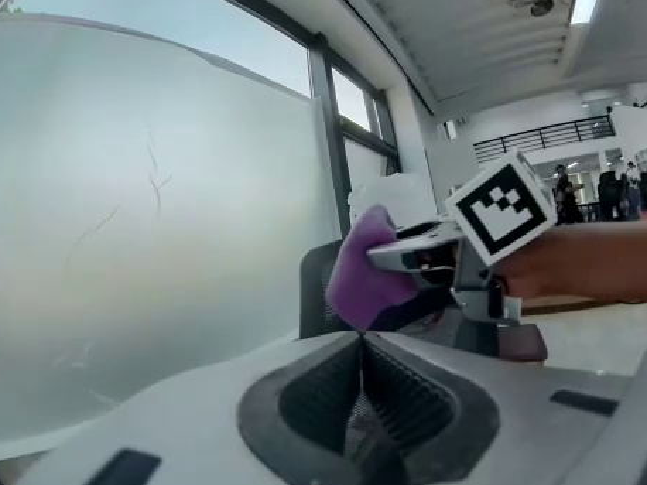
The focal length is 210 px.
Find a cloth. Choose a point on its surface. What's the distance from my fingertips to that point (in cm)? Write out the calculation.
Where the fingertips would meet: at (371, 320), depth ≈ 11.0 cm
Cloth: at (359, 291), depth ≈ 25.3 cm
Forward = object depth - fingertip depth = 25.3 - 11.0 = 14.3 cm
Right of the fingertips ≈ -0.4 cm
Down from the fingertips ≈ 3.1 cm
Straight-line distance = sqrt(forward^2 + right^2 + down^2) = sqrt(14.3^2 + (-0.4)^2 + 3.1^2) = 14.6 cm
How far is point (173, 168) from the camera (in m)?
0.56
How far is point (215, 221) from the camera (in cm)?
67.4
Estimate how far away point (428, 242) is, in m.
0.20
